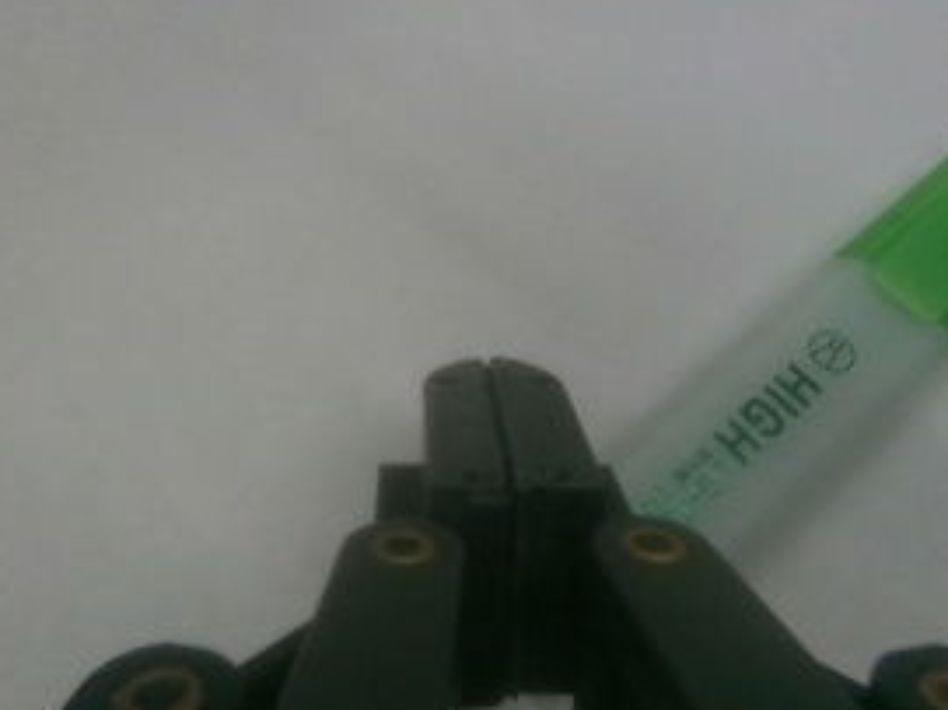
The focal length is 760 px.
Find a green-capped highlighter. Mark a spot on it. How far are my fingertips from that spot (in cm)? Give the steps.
Where the fingertips would meet: at (478, 414), depth ≈ 11.2 cm
Green-capped highlighter: at (830, 361), depth ≈ 12.4 cm
Forward = object depth − fingertip depth = 12.4 − 11.2 = 1.2 cm
Right of the fingertips ≈ 5.9 cm
Down from the fingertips ≈ -0.8 cm
Total distance = √(forward² + right² + down²) = √(1.2² + 5.9² + (-0.8)²) = 6.1 cm
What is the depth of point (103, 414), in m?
0.132
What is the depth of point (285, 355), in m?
0.136
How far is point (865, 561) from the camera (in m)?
0.122
